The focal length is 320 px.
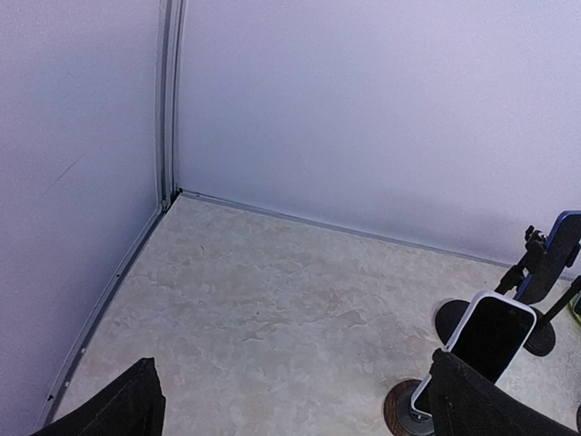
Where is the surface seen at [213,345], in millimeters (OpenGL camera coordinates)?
(-97, -158, -370)

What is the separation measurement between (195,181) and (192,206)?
2.47 inches

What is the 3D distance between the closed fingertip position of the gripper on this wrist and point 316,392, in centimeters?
29.8

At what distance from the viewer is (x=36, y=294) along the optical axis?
270mm

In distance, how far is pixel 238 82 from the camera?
482 millimetres

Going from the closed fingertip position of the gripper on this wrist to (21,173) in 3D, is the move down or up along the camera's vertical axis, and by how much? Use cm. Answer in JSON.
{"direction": "up", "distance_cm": 9.2}

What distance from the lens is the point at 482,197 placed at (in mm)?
551

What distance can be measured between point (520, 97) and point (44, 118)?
0.670 m

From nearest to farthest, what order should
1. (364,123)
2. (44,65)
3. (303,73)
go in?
(44,65)
(303,73)
(364,123)

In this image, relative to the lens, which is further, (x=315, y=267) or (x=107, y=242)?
(x=315, y=267)

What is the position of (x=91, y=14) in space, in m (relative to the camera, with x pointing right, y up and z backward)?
(-0.215, 0.218, -0.248)

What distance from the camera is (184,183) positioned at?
0.613 meters

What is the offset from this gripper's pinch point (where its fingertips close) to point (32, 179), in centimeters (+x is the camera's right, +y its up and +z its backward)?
(-25.6, 8.9, -14.7)

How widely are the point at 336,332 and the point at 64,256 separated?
1.206 ft

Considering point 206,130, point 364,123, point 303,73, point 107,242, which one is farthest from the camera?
point 206,130

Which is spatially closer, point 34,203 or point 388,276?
point 34,203

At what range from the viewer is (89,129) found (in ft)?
1.055

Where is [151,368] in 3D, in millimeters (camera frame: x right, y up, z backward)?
(-45, -48, -89)

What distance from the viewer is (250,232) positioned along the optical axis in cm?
54.7

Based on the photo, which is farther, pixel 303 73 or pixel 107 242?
pixel 303 73

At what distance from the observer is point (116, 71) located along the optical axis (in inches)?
13.33

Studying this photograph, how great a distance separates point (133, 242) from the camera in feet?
1.669

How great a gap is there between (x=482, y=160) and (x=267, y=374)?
502 mm

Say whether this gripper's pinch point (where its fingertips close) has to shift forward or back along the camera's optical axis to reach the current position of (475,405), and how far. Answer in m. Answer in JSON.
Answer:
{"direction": "back", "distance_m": 0.030}

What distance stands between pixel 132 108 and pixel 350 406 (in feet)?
1.630

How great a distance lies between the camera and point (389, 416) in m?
0.324

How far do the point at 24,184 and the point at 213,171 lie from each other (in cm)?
37.7
